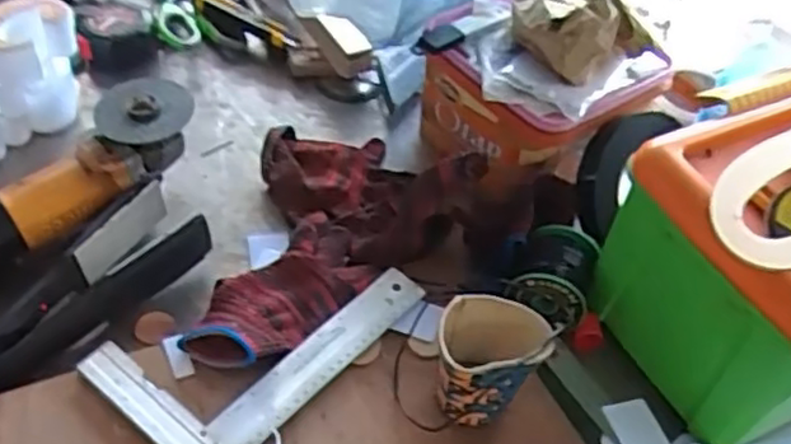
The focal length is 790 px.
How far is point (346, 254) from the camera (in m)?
0.666
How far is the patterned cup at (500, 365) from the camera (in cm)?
61.1
